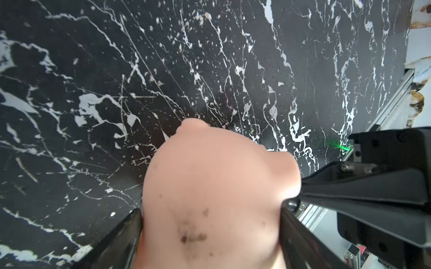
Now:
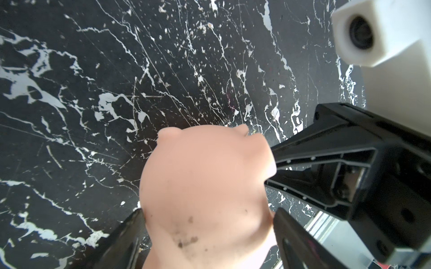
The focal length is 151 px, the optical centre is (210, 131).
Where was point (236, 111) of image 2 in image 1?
[234, 111]
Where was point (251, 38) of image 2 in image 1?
[251, 31]
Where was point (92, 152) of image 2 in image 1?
[74, 162]
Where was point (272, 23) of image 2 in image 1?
[273, 15]
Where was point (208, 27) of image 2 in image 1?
[206, 17]
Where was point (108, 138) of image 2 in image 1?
[93, 145]
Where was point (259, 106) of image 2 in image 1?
[258, 105]
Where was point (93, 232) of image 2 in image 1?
[80, 247]
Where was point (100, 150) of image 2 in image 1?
[84, 159]
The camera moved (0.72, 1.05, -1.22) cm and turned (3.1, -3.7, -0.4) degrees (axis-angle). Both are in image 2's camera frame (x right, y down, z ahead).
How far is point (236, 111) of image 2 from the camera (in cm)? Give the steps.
Match in image 1: (234, 111)
Lens distortion: small
Without the rotation = (234, 111) rotated by (-3.1, 3.7, 0.4) degrees = (244, 119)
Parallax in x = 244 - 236 = 8 px, too small to triangulate
Depth by eye ≈ 18.3 cm
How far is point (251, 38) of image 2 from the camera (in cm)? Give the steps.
Match in image 1: (251, 31)
Lens distortion: small, but non-square pixels can throw off triangulation
Depth by eye ≈ 16.9 cm
